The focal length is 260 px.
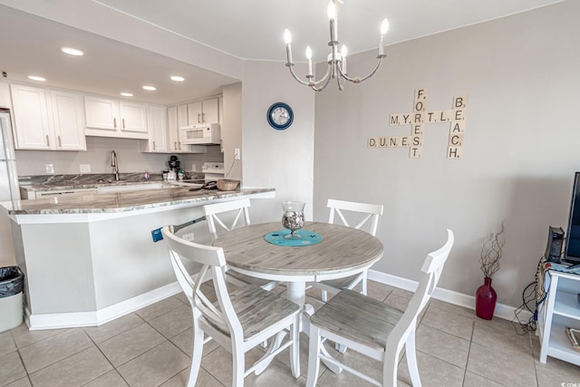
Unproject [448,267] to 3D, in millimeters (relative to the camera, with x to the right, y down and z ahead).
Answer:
(1472, 691, 2375)

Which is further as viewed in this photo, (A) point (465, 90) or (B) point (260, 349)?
(A) point (465, 90)

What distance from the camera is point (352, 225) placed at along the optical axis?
2.96 metres

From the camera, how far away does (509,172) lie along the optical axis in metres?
2.04

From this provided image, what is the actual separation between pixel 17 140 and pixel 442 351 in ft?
16.4

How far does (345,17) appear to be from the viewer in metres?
2.01

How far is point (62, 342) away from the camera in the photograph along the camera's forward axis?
1.78 m

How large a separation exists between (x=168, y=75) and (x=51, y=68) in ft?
3.87

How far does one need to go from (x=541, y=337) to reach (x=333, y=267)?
1626mm

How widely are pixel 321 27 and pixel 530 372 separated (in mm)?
2866

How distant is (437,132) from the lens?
2307 mm

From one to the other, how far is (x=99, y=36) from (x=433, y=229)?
3.22 meters

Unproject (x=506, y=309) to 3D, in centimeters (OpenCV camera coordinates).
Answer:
(180, 97, 213)

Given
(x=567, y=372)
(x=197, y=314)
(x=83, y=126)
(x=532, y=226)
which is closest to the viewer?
(x=197, y=314)

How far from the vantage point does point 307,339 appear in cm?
190

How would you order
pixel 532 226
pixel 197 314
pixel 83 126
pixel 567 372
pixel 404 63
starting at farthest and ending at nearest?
1. pixel 83 126
2. pixel 404 63
3. pixel 532 226
4. pixel 567 372
5. pixel 197 314

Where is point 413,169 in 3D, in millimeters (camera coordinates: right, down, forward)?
(1194, -236, 2463)

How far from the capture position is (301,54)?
2764 millimetres

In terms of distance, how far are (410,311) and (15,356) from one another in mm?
2402

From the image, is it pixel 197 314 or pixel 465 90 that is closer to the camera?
pixel 197 314

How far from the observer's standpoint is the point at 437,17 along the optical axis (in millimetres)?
2010

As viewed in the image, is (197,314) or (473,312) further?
(473,312)

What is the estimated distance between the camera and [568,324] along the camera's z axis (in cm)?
186
